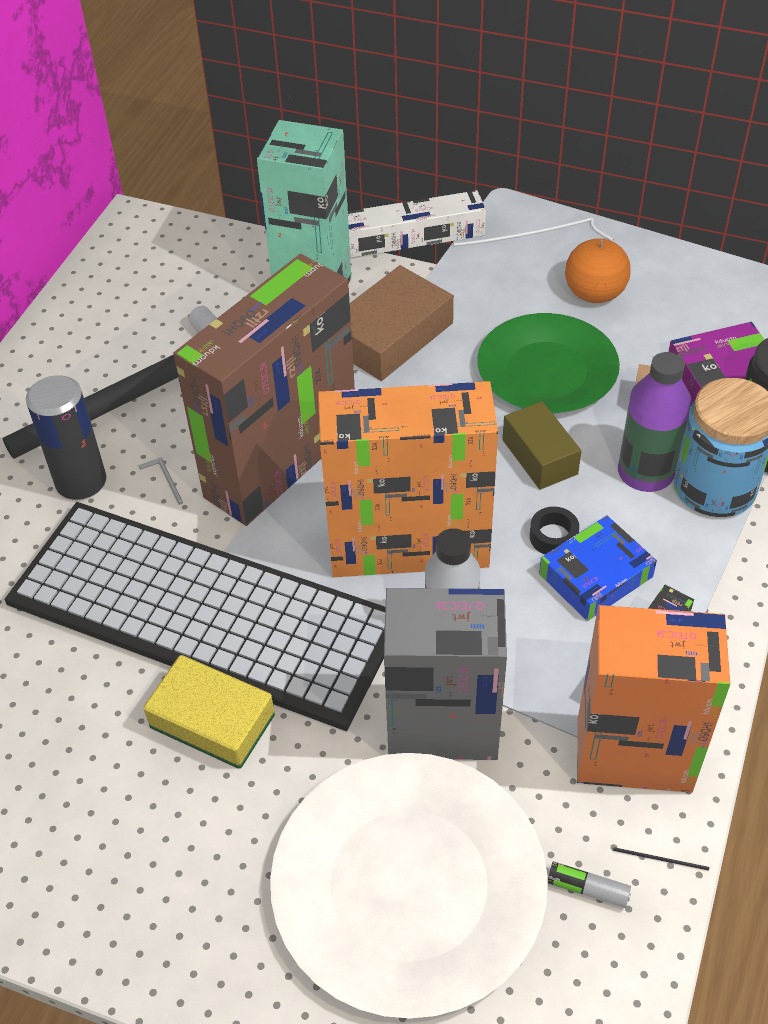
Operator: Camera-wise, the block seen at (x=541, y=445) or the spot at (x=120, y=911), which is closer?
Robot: the spot at (x=120, y=911)
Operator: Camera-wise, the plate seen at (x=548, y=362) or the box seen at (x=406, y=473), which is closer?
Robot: the box
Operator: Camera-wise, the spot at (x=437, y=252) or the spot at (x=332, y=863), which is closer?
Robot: the spot at (x=332, y=863)
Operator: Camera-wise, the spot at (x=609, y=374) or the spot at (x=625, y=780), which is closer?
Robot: the spot at (x=625, y=780)
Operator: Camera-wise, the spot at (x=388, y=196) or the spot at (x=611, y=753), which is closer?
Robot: the spot at (x=611, y=753)
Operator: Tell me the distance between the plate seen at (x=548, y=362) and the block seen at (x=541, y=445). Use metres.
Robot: about 0.16m
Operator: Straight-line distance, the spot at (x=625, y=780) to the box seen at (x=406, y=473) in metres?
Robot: about 0.32m
